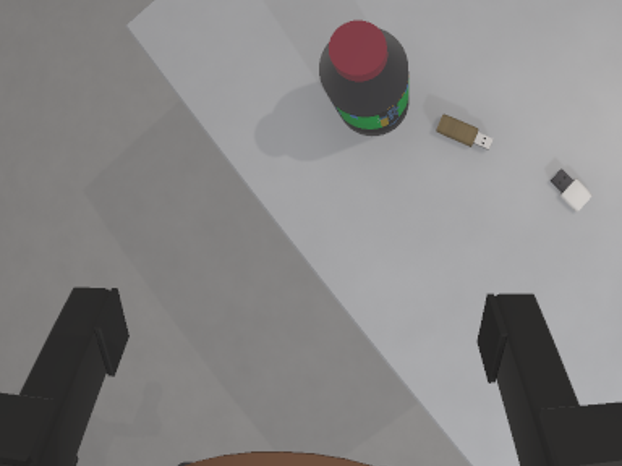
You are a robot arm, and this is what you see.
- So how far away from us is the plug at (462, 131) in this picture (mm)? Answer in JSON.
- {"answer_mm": 404}
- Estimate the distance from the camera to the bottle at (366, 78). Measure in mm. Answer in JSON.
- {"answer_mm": 306}
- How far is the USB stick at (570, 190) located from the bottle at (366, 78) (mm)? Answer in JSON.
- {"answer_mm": 183}
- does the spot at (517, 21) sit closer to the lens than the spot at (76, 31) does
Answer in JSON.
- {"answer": true}
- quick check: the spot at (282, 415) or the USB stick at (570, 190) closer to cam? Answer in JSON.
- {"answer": "USB stick at (570, 190)"}
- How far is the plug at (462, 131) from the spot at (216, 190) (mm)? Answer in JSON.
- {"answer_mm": 850}
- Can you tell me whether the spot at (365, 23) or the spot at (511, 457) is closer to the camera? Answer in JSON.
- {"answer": "spot at (365, 23)"}
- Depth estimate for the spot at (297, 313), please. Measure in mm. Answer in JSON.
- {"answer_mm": 1175}
